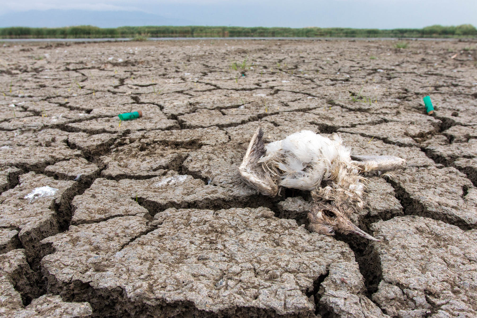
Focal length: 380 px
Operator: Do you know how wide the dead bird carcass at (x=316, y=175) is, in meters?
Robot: about 0.195 meters
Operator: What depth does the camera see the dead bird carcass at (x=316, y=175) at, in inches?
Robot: about 23.0 inches
